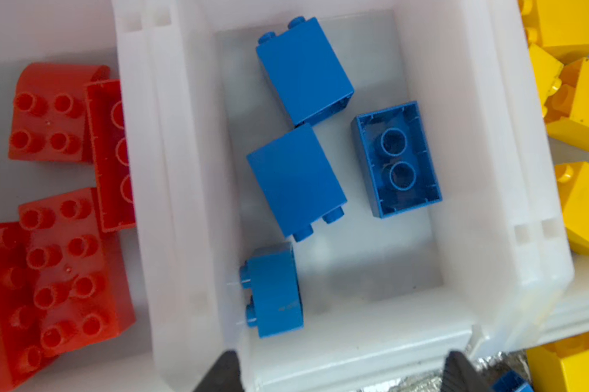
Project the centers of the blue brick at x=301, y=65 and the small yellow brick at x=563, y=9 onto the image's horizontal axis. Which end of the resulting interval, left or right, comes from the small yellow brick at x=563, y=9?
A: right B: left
A
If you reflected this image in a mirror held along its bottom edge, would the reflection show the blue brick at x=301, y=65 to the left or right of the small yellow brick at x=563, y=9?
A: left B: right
A
